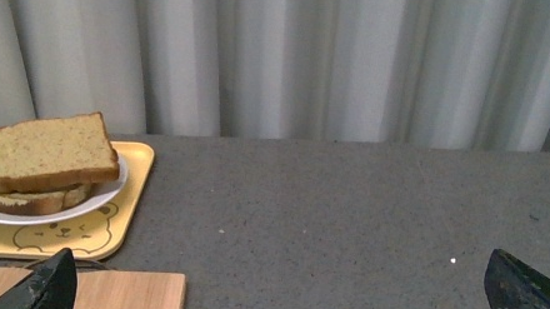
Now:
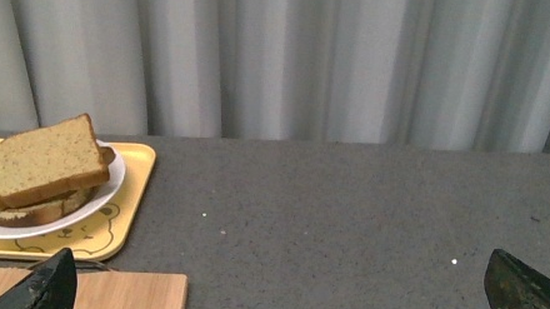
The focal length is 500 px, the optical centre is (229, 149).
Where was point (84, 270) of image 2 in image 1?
[82, 270]
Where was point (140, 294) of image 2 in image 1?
[138, 293]
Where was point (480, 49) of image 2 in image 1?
[479, 47]
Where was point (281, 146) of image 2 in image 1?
[280, 145]
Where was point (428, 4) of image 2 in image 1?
[427, 2]
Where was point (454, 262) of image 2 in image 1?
[453, 261]
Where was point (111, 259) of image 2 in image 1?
[110, 258]
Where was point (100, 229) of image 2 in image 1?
[98, 228]
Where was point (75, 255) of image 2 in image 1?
[75, 255]
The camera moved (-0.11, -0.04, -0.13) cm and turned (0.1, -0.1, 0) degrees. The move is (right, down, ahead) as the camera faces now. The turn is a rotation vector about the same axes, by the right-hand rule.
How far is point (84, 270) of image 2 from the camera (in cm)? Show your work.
Same point in image 1: (82, 270)
Lens distortion: small
With the camera's turn undone = (82, 270) rotated by (-0.1, 0.1, 0) degrees = (83, 271)
Parallax in x = 83 - 84 = -1 px, too small to triangulate
Estimated depth ≈ 49.3 cm
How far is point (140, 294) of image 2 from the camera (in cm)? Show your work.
Same point in image 1: (138, 293)
Lens distortion: small
With the camera's turn undone = (138, 293) rotated by (-0.1, 0.1, 0) degrees = (139, 294)
Parallax in x = 139 - 140 = -1 px, too small to triangulate
Estimated depth ≈ 44.8 cm
